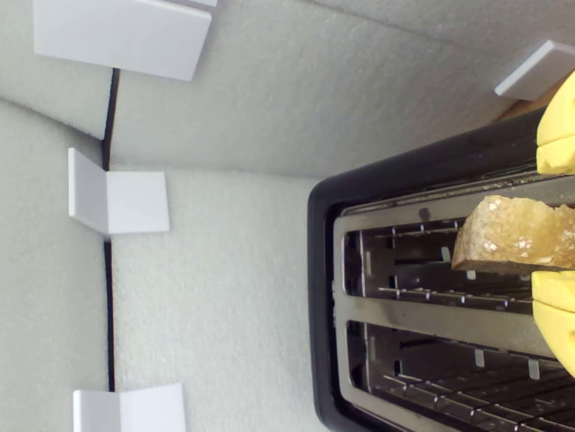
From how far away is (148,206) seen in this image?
44.1 centimetres

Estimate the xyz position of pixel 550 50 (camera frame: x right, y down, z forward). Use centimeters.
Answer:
(21.3, -13.4, 36.0)

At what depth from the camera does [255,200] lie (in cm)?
48.9

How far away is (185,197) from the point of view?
18.21 inches

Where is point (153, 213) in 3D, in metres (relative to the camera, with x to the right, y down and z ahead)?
(-0.132, -0.003, 0.441)

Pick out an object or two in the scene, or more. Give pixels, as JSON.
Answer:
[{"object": "bread", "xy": [528, 236]}]

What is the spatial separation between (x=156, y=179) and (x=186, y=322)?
0.475 feet

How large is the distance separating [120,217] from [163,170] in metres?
0.065

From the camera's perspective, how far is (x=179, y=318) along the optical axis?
417 mm

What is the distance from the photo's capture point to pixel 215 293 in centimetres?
44.0

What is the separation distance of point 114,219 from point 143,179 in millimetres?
50

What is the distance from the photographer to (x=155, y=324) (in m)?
0.406

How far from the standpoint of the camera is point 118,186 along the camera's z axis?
1.431 ft

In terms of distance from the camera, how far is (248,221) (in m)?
0.480
